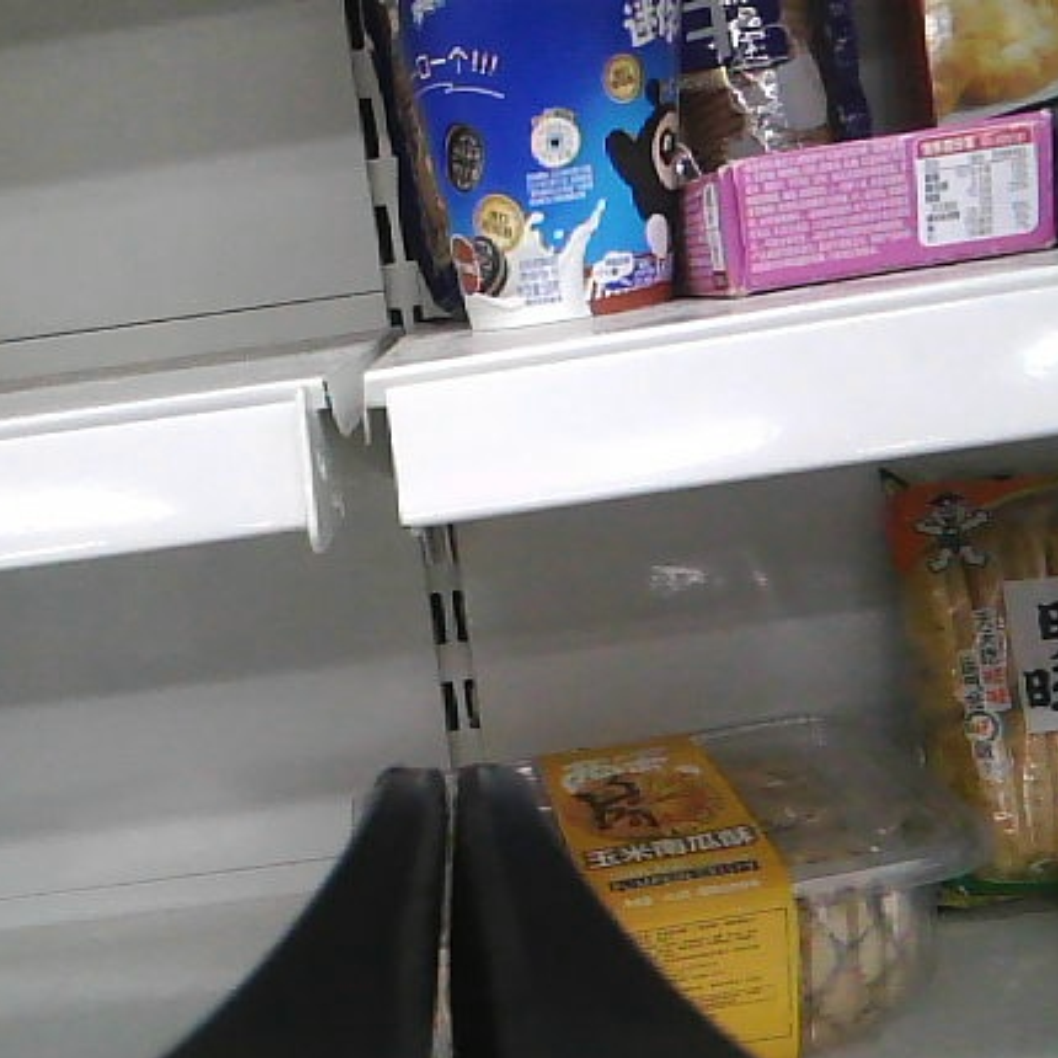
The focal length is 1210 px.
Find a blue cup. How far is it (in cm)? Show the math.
Position in the image: (527, 148)
Endpoints: (434, 165), (686, 146)
Apparent size = sqrt((686 - 434)**2 + (165 - 146)**2) = 253 px
Physical size ~ 7.8 cm
Depth = focal length * physical size / apparent size = 1210 * 7.8 / 253 = 37.3 cm
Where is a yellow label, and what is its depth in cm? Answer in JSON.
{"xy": [724, 889], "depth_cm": 44.7}
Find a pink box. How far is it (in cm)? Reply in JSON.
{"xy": [872, 200], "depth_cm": 32.4}
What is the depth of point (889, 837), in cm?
46.9
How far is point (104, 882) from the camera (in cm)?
67.7
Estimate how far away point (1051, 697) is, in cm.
56.4
